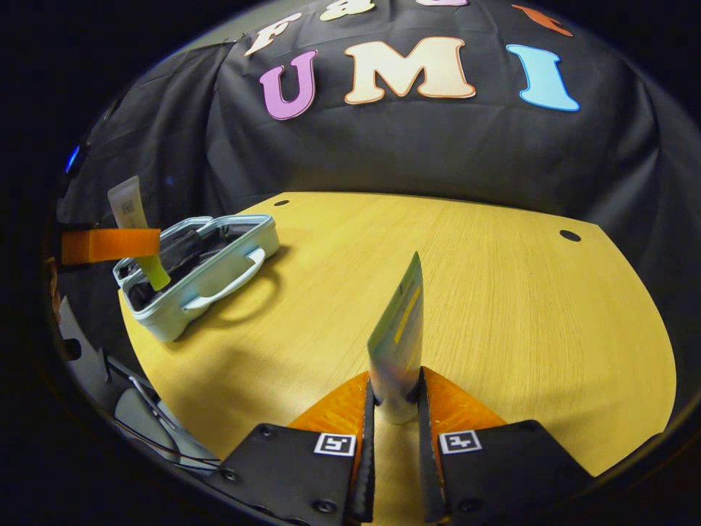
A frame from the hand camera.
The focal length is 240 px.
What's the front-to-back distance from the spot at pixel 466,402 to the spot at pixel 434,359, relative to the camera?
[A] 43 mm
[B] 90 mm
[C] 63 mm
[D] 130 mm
D
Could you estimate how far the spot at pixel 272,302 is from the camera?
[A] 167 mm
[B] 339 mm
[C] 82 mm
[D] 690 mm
B
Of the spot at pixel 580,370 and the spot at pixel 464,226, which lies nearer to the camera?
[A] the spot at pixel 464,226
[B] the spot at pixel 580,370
B
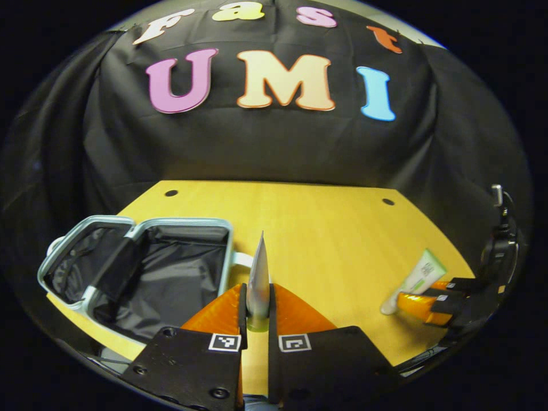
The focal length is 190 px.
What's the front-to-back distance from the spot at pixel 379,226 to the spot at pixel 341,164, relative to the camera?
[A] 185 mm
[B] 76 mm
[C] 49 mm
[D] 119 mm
A
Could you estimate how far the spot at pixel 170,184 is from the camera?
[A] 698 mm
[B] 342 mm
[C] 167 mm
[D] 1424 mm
A
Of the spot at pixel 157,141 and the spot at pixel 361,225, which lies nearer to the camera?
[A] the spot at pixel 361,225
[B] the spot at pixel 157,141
A
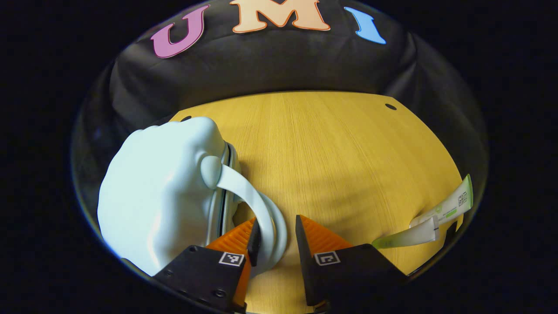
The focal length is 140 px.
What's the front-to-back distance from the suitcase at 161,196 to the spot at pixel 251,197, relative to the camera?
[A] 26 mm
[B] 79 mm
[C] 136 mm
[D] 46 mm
D
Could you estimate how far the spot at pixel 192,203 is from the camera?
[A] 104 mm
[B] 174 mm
A
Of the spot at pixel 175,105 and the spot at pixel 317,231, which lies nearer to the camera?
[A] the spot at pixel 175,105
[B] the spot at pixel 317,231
B
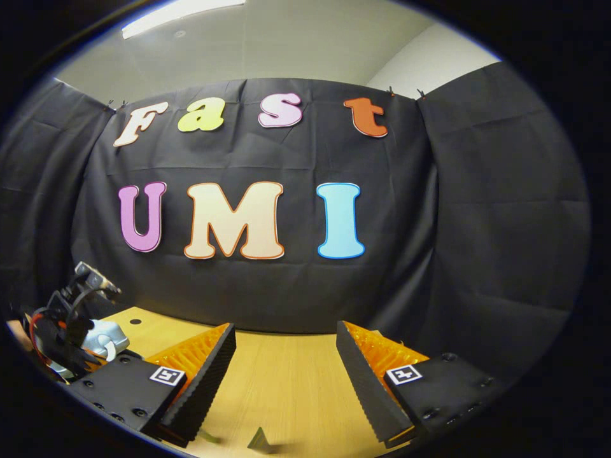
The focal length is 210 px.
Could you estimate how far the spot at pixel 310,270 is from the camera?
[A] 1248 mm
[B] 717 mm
B
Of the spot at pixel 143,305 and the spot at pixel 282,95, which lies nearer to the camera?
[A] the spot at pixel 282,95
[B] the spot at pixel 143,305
B
